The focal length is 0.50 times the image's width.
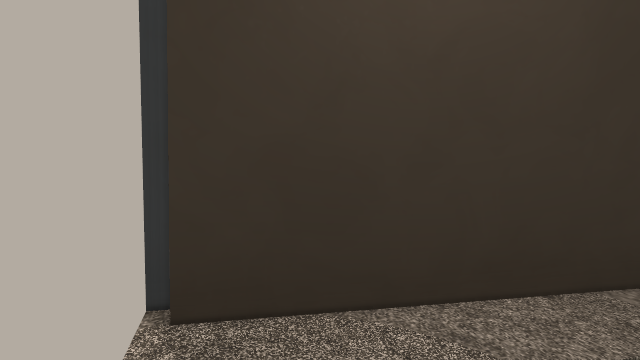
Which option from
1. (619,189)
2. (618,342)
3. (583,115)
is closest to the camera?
(618,342)

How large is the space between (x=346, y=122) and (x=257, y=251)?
1.796 ft

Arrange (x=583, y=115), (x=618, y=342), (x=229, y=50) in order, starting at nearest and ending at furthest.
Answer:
(x=229, y=50), (x=618, y=342), (x=583, y=115)

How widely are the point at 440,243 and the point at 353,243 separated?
373 mm

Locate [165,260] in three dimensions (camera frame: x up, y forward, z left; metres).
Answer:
(-0.289, 1.177, 0.554)

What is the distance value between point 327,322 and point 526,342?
704 millimetres

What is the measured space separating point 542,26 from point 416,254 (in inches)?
39.54

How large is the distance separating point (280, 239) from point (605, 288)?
5.322 ft

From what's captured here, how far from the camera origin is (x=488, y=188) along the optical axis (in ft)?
4.373

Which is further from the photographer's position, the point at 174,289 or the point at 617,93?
the point at 617,93

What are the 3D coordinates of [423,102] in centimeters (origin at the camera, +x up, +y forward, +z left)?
(28.3, 119.9, -37.8)

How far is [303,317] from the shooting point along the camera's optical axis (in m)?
1.219

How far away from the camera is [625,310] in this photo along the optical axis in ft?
4.683

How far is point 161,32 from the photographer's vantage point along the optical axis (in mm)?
1050

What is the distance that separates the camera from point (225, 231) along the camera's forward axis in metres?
1.110

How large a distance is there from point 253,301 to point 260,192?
400mm

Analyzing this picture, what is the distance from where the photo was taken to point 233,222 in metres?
1.111

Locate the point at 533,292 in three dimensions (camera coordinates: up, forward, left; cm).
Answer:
(-51.1, 149.1, -97.0)

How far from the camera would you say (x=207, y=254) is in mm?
1109

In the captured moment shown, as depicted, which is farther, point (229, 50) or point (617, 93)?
point (617, 93)

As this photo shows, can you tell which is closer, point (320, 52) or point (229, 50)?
point (229, 50)

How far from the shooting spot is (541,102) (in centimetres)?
132.1

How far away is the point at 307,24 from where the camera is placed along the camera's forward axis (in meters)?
1.056
